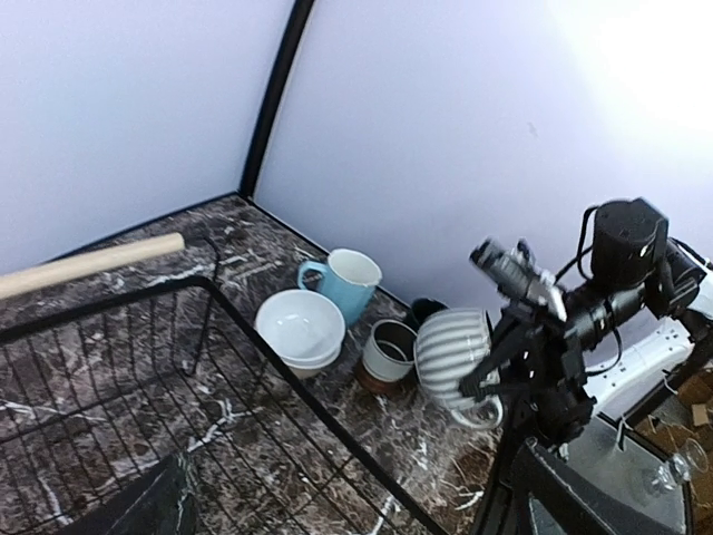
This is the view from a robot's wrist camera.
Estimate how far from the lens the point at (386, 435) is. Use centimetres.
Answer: Maybe 47.7cm.
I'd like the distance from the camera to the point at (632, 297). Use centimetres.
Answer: The camera is 28.6cm from the point at (632, 297).
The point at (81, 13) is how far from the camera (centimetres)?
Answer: Its depth is about 33.3cm.
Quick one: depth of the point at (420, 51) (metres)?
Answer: Approximately 0.597m.
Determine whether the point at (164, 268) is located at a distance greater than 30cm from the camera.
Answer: Yes.
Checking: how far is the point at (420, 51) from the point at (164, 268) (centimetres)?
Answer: It comes to 57.3cm.
